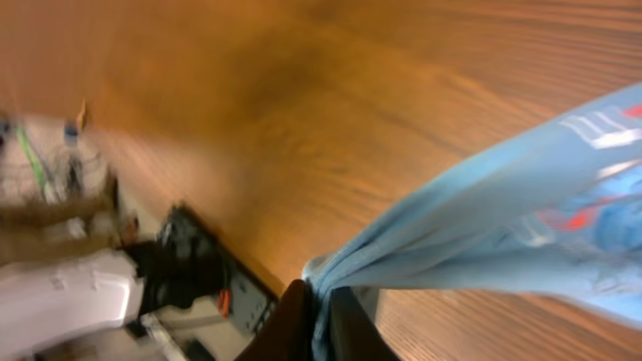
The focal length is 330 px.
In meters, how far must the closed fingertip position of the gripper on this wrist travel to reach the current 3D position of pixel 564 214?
0.319

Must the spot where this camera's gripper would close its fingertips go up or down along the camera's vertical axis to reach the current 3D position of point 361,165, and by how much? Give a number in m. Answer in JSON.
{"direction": "up", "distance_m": 0.052}

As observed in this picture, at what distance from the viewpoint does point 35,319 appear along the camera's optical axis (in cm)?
28.7

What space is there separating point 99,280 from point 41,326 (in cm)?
5.5

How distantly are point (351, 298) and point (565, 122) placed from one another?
0.348 meters

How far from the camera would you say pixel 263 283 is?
475 mm

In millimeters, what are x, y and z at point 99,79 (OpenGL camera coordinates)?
(-511, 233, -754)

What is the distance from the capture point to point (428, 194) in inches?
14.61

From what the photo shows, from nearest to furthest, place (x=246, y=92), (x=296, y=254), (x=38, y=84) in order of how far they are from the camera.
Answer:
(x=296, y=254) → (x=246, y=92) → (x=38, y=84)

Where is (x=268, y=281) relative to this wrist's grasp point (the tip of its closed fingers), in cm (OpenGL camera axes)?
(-7.2, -11.3, -37.7)

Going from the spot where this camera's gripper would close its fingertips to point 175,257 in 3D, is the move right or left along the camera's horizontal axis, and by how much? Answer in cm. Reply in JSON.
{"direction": "left", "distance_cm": 17.2}

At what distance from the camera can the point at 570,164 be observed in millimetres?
309

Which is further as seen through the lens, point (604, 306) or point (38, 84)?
point (38, 84)

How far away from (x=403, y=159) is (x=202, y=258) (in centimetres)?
30.2

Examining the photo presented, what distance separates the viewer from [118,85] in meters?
0.712

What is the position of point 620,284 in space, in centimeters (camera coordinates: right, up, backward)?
(26.9, -9.4, -28.7)

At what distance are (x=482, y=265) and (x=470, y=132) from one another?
0.474 feet

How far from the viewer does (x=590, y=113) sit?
0.311 meters

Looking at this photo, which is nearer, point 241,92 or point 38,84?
point 241,92

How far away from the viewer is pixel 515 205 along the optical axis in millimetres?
329

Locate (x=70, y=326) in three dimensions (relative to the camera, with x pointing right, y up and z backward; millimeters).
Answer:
(-241, -143, -314)

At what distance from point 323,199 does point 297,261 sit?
95 millimetres

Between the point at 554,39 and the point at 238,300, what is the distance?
0.497m

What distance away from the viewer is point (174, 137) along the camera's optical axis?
0.605 m

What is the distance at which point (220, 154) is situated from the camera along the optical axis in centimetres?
54.4

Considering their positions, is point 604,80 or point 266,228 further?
point 266,228

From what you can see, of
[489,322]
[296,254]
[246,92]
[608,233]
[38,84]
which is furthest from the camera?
[38,84]
